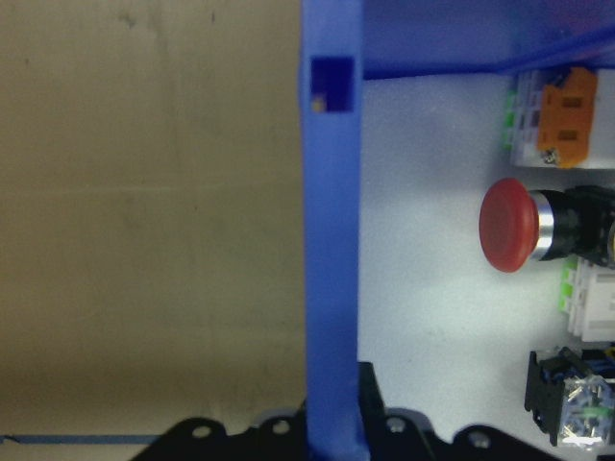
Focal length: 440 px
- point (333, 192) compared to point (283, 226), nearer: Point (333, 192).
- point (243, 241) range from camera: 357 mm.
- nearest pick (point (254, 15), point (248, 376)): Point (254, 15).
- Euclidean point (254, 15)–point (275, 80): 46 mm.
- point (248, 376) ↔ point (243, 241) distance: 123 mm.
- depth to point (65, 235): 360 mm.
